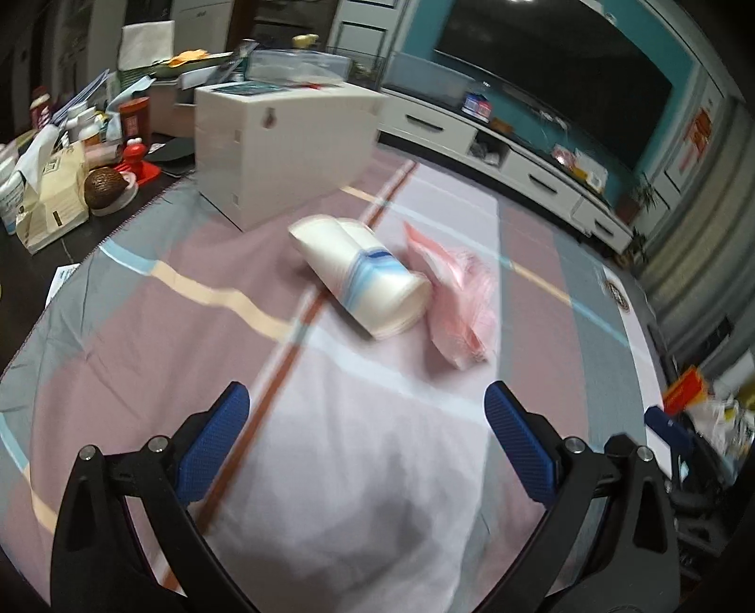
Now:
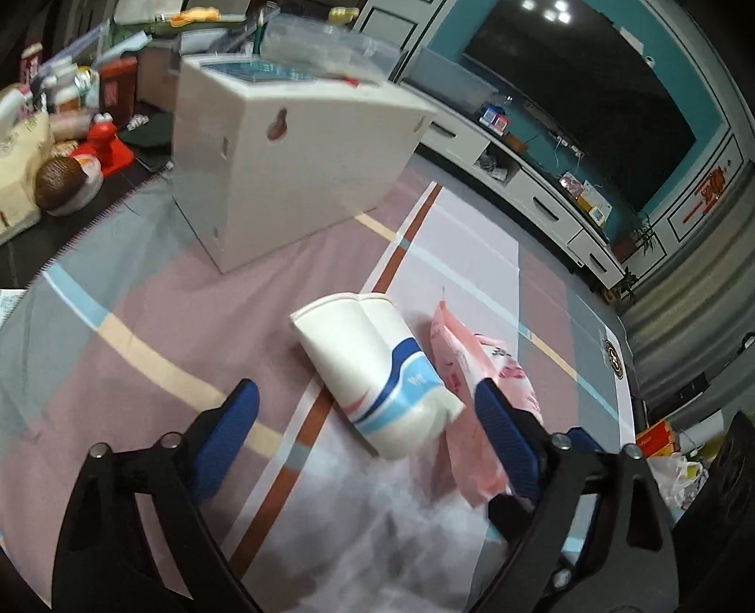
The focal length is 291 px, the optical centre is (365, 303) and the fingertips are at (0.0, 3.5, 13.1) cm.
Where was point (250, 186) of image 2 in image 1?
[256, 160]
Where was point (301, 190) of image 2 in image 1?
[293, 163]
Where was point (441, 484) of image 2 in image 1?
[432, 365]
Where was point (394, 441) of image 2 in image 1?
[372, 303]
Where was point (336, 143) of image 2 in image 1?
[311, 126]
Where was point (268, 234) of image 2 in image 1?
[273, 198]
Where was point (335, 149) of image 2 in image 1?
[311, 131]
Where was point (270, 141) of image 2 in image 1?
[266, 128]
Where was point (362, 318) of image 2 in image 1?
[341, 230]
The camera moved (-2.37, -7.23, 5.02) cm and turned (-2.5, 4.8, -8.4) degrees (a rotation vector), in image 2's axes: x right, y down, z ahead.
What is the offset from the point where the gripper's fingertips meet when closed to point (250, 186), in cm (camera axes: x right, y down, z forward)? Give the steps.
Same point in image 1: (256, 160)
Lens distortion: too large to triangulate
Depth by eye ≈ 13.1 cm
Right of the camera ≈ -5.9 cm
Down from the camera ≈ -5.9 cm
Offset = (right, down, depth) − fingertips = (-5.9, -5.9, 13.1) − (0.0, 3.5, 13.1) = (-5.9, -9.4, 0.0) cm
Is that point where the fingertips would close? no
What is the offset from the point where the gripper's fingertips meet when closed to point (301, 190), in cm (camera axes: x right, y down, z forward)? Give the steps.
Same point in image 1: (293, 163)
Lens distortion: too large to triangulate
Depth by eye ≈ 16.9 cm
Right of the camera ≈ -4.0 cm
Down from the camera ≈ -7.0 cm
Offset = (right, down, depth) − fingertips = (-4.0, -7.0, 16.9) − (0.0, 3.5, 13.1) = (-4.0, -10.5, 3.8) cm
Is that point where the fingertips would close? no
